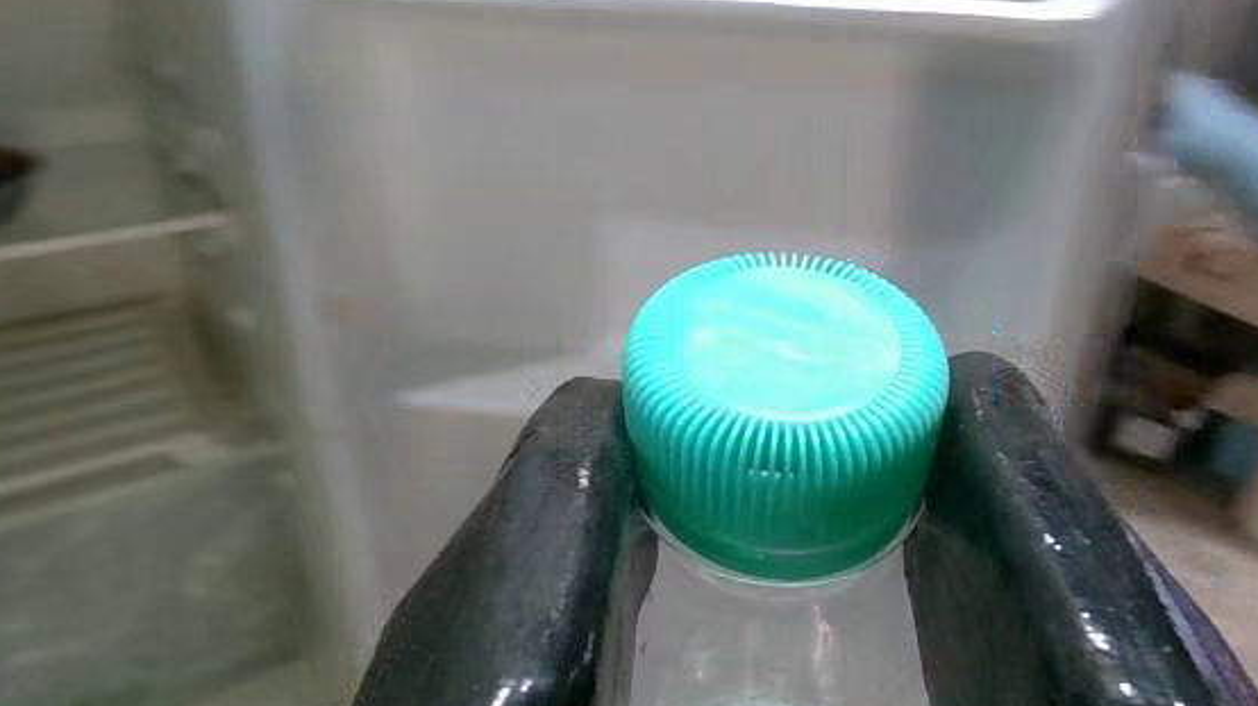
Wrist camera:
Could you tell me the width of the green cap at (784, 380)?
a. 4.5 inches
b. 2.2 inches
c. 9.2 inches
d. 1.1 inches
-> d.
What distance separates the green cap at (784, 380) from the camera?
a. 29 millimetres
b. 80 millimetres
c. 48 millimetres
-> b.
